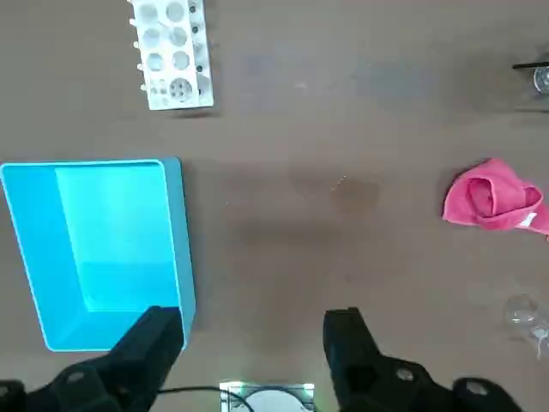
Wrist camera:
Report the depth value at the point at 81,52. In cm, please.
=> Roughly 51.8 cm from the viewpoint.
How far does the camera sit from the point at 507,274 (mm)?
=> Estimated at 607 mm.
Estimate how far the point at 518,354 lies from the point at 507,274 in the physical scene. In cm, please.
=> Around 18.7 cm, point to point.
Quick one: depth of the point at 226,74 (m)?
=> It's roughly 0.522 m from the lens.
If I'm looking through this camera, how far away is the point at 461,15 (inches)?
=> 19.2 in.
